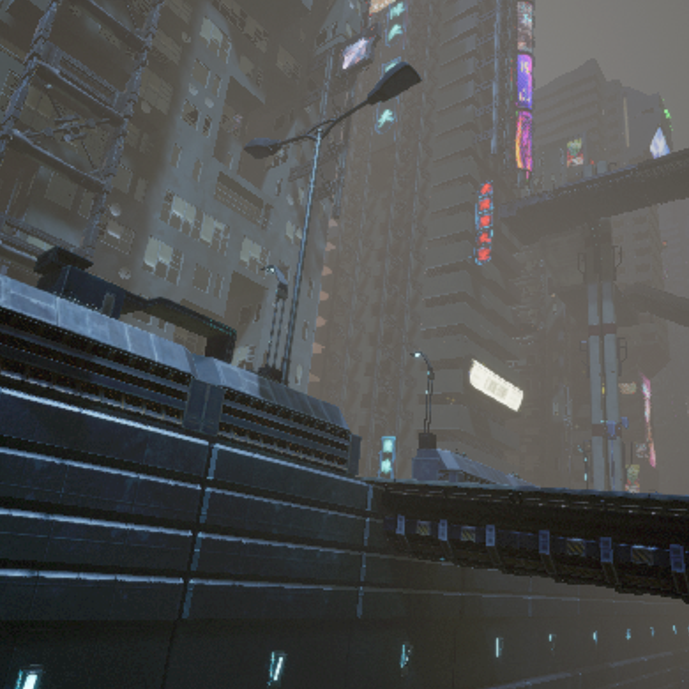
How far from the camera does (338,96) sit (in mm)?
43003

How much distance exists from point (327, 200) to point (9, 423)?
33.8 meters

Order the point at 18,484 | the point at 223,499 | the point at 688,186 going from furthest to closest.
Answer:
the point at 688,186 > the point at 223,499 > the point at 18,484

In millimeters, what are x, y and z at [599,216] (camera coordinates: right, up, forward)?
(23171, 11874, 54411)

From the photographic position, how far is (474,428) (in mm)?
48548

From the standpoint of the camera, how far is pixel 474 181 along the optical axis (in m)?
54.9

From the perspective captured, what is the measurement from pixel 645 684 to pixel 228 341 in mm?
35294

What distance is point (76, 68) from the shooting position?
76.8 feet

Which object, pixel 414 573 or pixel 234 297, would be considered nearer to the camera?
pixel 414 573

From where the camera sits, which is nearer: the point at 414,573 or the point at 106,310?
the point at 106,310

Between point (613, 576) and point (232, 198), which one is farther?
point (232, 198)

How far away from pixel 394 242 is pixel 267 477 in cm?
4568

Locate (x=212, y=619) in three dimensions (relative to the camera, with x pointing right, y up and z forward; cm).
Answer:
(-284, -582, 1190)

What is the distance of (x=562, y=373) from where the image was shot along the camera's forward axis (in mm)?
66010

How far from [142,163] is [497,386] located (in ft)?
118

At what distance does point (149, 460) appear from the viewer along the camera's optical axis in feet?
36.3

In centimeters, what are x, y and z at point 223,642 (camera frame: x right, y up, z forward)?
(-270, -651, 1231)

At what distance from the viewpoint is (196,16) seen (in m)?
32.4

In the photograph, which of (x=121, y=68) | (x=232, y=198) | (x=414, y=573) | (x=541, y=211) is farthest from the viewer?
(x=541, y=211)

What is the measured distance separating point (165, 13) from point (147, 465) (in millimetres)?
29321

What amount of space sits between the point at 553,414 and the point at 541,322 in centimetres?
1057

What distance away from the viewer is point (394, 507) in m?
16.9

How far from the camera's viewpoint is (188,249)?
30.0m
